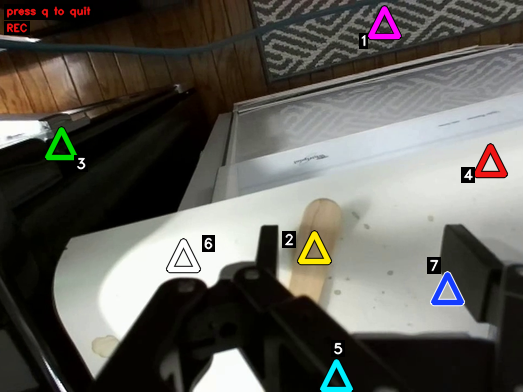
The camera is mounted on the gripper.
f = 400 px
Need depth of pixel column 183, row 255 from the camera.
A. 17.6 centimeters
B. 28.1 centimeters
A
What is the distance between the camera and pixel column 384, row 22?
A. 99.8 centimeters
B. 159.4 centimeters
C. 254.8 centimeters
A
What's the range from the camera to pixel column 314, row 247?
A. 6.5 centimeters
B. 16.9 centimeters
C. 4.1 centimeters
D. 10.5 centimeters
B
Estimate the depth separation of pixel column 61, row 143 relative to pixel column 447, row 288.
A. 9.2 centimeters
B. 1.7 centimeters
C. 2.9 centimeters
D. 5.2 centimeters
A
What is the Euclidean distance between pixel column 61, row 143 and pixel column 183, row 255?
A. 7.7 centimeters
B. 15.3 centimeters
B
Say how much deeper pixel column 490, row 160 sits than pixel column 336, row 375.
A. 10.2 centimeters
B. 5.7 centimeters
A
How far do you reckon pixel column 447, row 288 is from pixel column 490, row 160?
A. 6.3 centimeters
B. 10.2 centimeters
A
